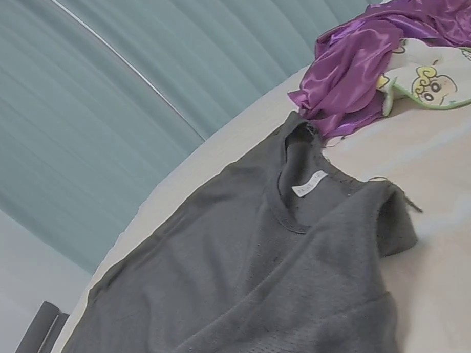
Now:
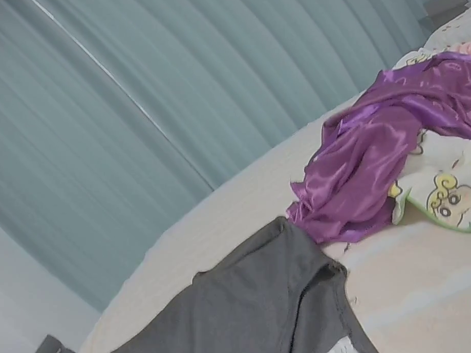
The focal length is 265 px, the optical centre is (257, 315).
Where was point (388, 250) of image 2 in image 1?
[381, 131]
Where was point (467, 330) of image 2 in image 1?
[454, 161]
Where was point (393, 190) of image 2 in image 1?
[381, 80]
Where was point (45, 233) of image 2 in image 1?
[36, 200]
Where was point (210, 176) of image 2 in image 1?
[202, 129]
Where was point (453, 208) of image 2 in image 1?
[436, 94]
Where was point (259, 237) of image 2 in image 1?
[259, 148]
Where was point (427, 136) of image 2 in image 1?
[409, 41]
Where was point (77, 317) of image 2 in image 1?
[73, 282]
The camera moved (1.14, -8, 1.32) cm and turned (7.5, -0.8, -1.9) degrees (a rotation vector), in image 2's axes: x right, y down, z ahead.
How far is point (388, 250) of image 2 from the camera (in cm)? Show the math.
Same point in image 1: (381, 131)
Lens distortion: too large to triangulate
Depth ≈ 19.6 cm
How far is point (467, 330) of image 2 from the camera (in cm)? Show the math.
Same point in image 1: (454, 161)
Lens distortion: too large to triangulate
Depth ≈ 11.8 cm
